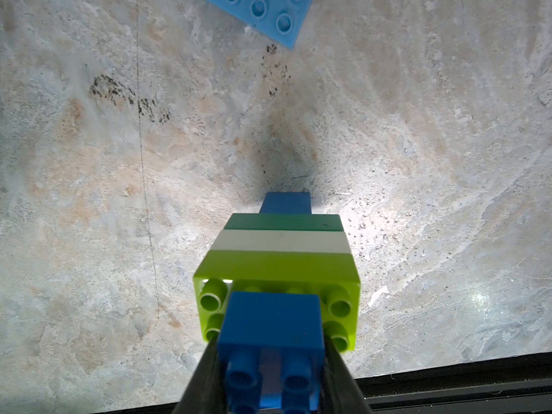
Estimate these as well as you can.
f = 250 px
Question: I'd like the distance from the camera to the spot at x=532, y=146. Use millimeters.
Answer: About 161 millimeters

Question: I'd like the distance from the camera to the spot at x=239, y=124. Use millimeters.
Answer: About 171 millimeters

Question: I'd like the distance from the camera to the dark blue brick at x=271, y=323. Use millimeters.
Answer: About 76 millimeters

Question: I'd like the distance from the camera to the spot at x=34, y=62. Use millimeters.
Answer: About 169 millimeters

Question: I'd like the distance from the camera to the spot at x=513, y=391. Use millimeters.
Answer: About 228 millimeters

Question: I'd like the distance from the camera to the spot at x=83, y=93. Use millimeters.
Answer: About 173 millimeters

